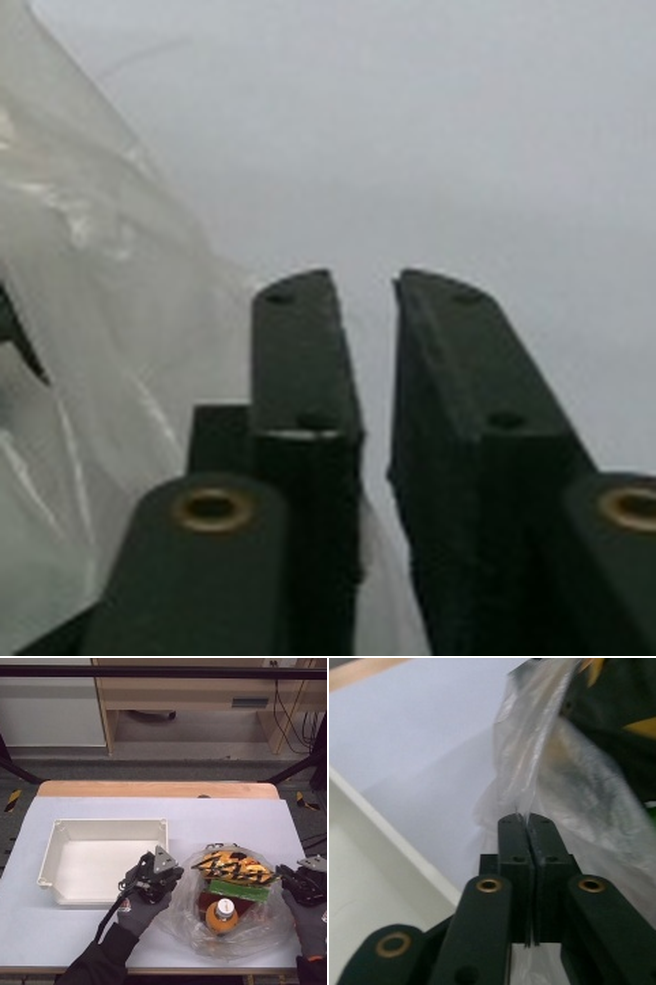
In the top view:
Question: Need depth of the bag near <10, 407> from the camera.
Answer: 16.4 cm

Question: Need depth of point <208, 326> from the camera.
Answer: 18.1 cm

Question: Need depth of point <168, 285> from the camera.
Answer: 18.4 cm

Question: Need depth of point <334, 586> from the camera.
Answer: 8.0 cm

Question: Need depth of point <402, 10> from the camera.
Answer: 23.7 cm

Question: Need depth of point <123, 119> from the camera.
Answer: 21.3 cm

